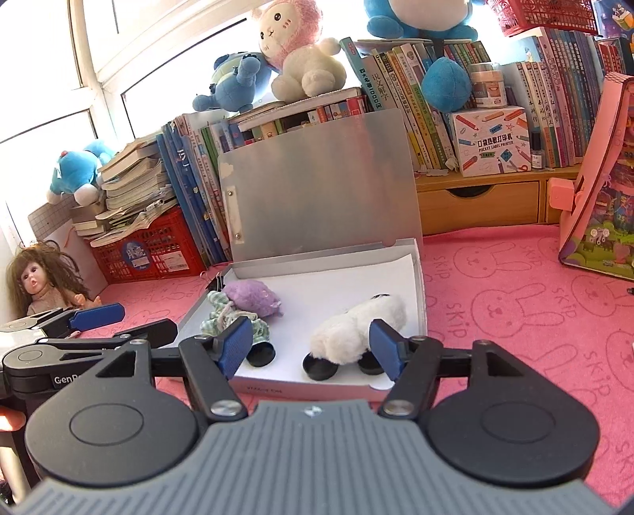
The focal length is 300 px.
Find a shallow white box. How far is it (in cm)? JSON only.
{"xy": [320, 285], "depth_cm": 40.3}
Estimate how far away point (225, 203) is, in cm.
48.4
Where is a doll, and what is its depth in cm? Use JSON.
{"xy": [60, 287], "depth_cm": 45.0}
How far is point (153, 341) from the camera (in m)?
0.179
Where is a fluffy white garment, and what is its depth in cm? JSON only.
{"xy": [342, 338], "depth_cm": 24.3}
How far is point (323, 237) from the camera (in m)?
0.445
